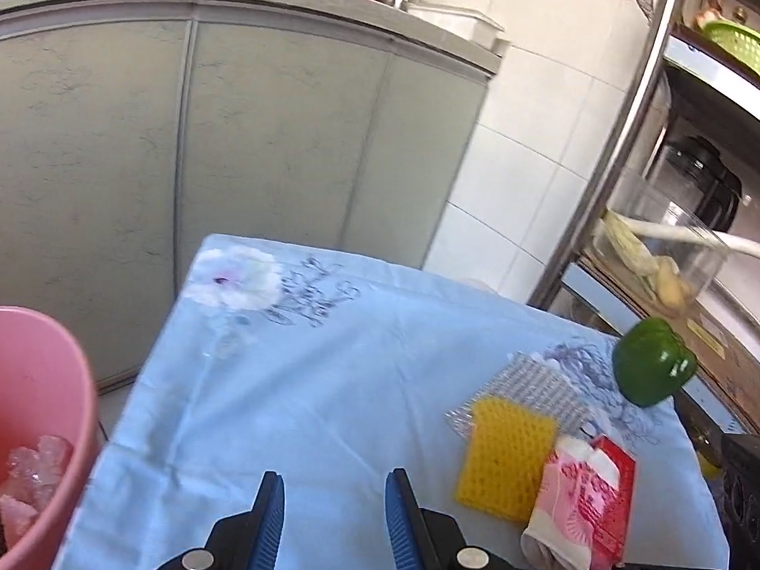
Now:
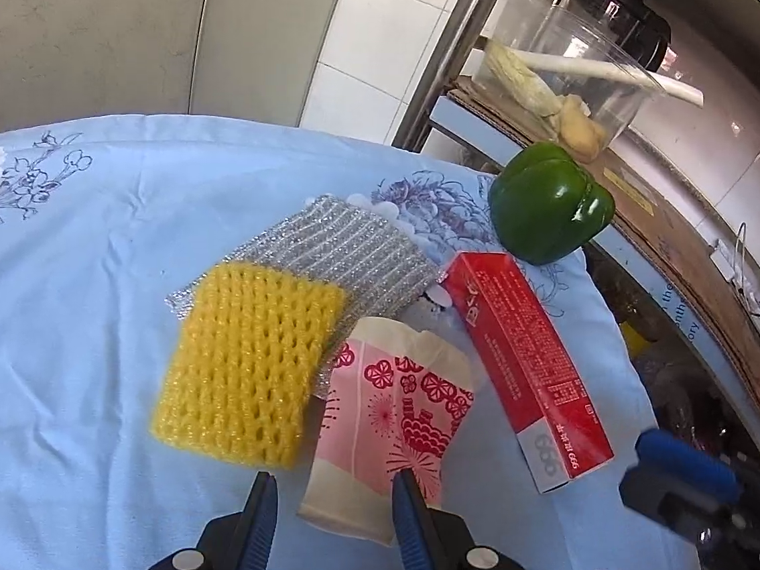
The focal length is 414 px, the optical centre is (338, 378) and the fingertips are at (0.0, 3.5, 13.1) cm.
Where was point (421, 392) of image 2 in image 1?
[589, 484]
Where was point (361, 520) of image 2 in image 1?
[569, 557]
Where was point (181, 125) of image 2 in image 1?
[417, 279]
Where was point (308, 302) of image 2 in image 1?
[541, 426]
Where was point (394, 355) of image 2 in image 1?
[578, 460]
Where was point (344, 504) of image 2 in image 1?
[556, 543]
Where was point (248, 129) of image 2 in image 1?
[462, 292]
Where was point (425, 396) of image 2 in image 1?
[591, 487]
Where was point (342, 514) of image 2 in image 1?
[560, 550]
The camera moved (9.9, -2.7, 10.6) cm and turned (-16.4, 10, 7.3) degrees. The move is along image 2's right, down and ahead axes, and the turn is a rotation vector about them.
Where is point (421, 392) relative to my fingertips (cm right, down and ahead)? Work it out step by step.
Match in image 1: (589, 484)
Lens distortion: too large to triangulate
Depth: about 14.5 cm
Right of the camera = (x - centre x) * depth / focal length = (421 - 338) * 14.5 / 414 = 2.9 cm
Down from the camera = (y - centre y) * depth / focal length = (392 - 378) * 14.5 / 414 = 0.5 cm
From the fingertips = (right, down, depth) - fingertips = (2.9, 0.5, 14.5) - (0.0, 3.5, 13.1) = (2.9, -3.0, 1.4) cm
Is that point where the fingertips would close? no
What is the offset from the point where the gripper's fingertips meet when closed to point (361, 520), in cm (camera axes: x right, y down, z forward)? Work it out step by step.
Match in image 1: (569, 557)
Lens distortion: too large to triangulate
Depth: about 11.8 cm
Right of the camera: about 0.7 cm
Down from the camera: about 4.2 cm
From the fingertips = (right, down, depth) - fingertips = (0.7, 4.2, 11.8) - (0.0, 3.5, 13.1) = (0.7, 0.7, -1.3) cm
Is that point where the fingertips would close? yes
